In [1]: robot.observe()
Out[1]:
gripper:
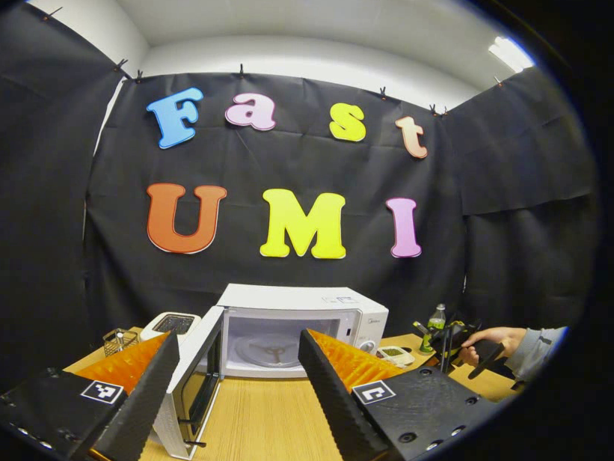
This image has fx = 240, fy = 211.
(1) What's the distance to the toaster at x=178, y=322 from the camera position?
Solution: approx. 19.1 in
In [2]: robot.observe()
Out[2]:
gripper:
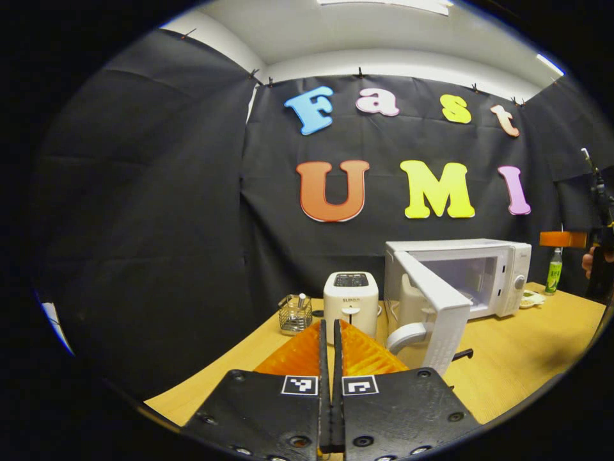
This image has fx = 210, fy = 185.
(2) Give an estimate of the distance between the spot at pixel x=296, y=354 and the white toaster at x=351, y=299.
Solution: approx. 11.3 in
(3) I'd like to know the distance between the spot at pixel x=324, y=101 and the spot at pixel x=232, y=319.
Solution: approx. 47.0 in
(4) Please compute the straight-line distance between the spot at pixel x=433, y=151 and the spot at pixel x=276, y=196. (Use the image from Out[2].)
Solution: approx. 29.1 in
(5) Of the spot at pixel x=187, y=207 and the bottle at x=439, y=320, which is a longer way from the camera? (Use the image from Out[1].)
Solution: the spot at pixel x=187, y=207
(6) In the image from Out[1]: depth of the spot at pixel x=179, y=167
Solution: approx. 30.9 in
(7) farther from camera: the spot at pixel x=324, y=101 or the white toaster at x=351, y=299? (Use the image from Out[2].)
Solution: the spot at pixel x=324, y=101
